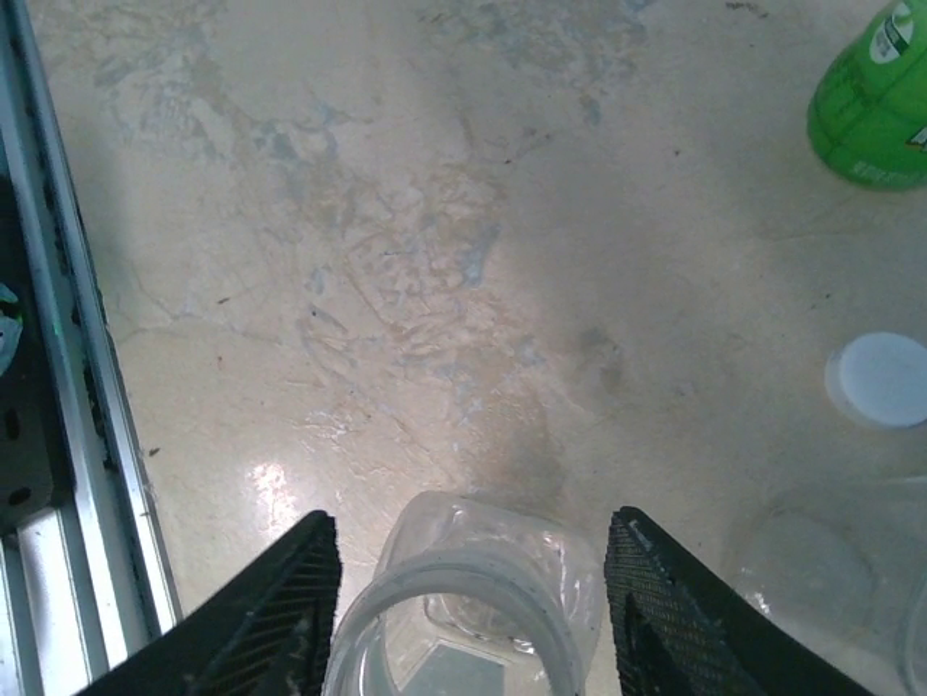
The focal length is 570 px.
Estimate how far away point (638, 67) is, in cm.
29.3
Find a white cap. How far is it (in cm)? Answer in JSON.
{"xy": [877, 377], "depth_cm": 22.7}
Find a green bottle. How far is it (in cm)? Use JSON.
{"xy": [866, 112], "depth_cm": 22.9}
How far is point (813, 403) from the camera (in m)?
0.236
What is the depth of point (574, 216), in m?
0.273
